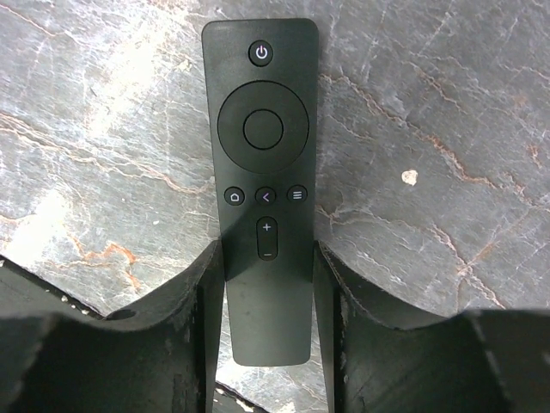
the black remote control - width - 4cm
